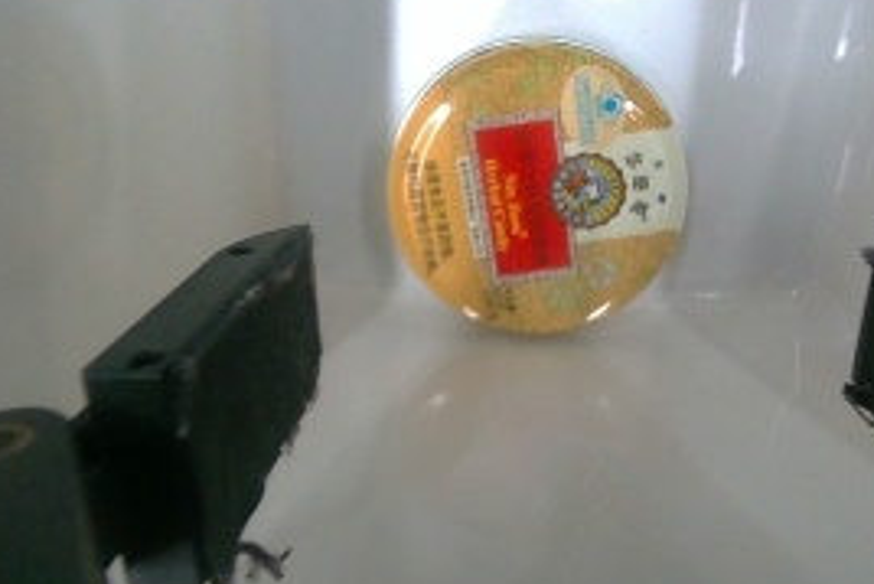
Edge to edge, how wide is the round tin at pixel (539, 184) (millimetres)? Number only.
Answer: 68
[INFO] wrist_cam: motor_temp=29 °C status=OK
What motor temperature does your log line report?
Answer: 29 °C
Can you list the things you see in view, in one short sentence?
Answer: I see a round gold tin with a red label, a white bin around it, and the dark fingers of my gripper.
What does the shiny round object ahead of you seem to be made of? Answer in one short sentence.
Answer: It seems to be made of printed metal.
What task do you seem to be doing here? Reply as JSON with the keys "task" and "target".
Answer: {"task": "reaching into a white bin, probably to pick up an item", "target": "round herbal candy tin"}
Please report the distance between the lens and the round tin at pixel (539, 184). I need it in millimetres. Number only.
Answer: 162
